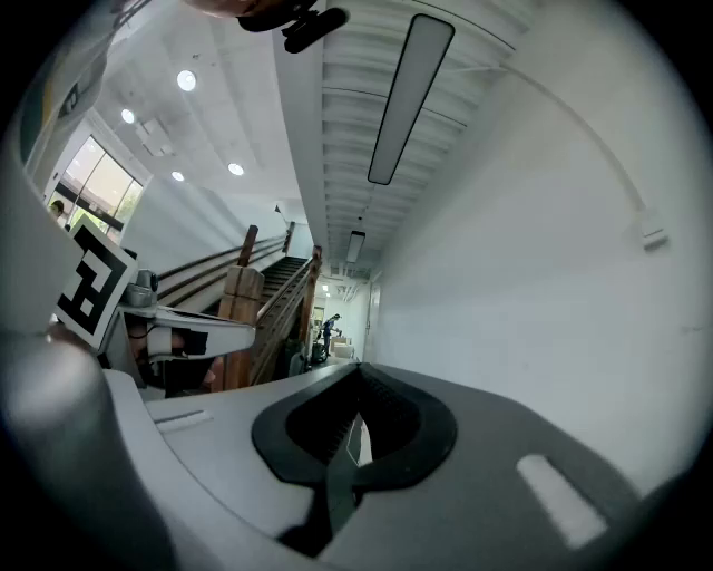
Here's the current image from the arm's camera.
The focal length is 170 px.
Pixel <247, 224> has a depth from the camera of 302.4 centimetres.
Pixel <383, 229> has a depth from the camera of 267.3 centimetres.
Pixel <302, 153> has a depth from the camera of 120.4 centimetres.
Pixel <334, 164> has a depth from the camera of 151.3 centimetres.
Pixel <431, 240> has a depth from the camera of 145.2 centimetres.
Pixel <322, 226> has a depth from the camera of 261.5 centimetres.
